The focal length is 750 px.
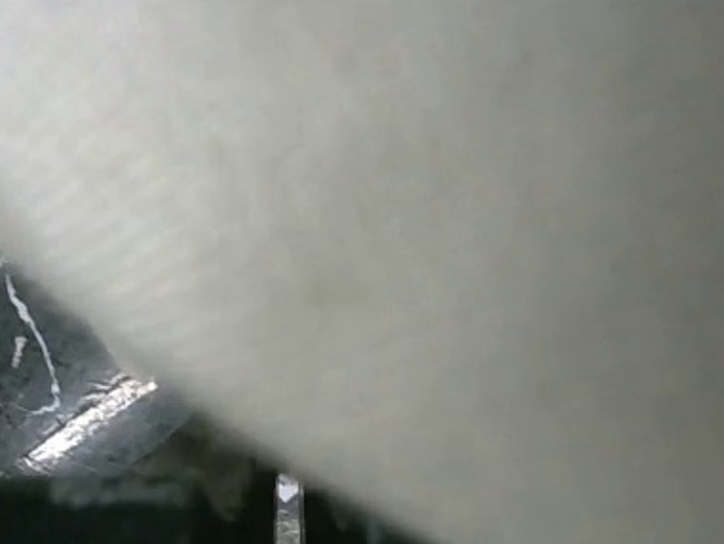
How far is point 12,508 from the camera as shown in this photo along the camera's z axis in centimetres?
3.2

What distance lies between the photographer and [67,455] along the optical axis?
0.641 ft

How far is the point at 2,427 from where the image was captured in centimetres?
19.8

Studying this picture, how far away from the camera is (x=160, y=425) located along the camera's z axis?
0.18m

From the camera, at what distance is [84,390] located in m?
0.18
